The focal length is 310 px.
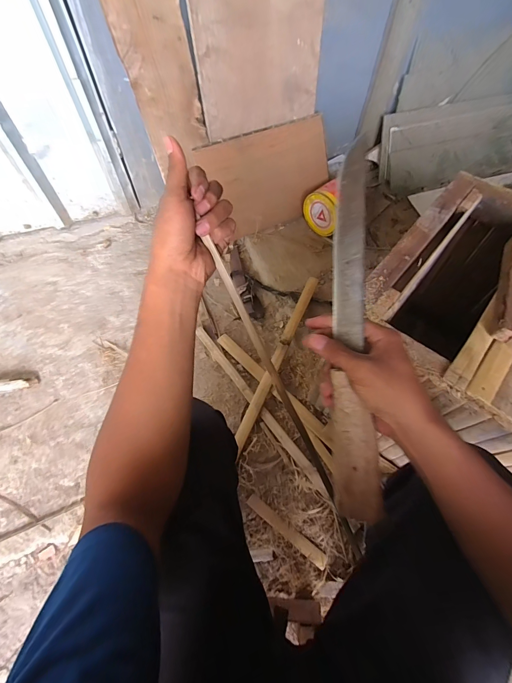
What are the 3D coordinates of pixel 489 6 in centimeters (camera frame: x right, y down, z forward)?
(74.0, -105.8, 99.4)

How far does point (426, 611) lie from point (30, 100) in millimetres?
1366

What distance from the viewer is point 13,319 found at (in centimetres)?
101.6

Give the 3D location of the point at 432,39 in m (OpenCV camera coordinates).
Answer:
(0.572, -0.977, 1.017)

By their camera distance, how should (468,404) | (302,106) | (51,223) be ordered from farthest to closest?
(51,223) > (302,106) > (468,404)

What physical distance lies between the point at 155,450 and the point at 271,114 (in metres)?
1.11

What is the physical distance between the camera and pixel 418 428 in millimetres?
285

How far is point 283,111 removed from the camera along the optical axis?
3.368ft

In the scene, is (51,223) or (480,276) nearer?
(480,276)

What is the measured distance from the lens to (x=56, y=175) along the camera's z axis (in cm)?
105.3

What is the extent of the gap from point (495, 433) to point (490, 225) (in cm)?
47.3

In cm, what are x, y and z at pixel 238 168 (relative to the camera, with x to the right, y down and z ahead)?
(-5.5, -56.0, 101.5)

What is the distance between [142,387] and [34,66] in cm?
104.1

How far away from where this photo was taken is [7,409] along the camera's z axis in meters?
0.88

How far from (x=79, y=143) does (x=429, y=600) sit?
4.431 feet

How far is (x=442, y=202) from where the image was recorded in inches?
24.08

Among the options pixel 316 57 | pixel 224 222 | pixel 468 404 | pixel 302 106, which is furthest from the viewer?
pixel 302 106

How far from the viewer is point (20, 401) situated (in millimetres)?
885

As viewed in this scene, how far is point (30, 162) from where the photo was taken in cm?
98.2

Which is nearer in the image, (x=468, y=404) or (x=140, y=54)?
(x=468, y=404)

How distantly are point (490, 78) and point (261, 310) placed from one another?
1182mm

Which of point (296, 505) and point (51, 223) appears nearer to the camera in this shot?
point (296, 505)

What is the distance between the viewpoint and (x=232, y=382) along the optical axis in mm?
903
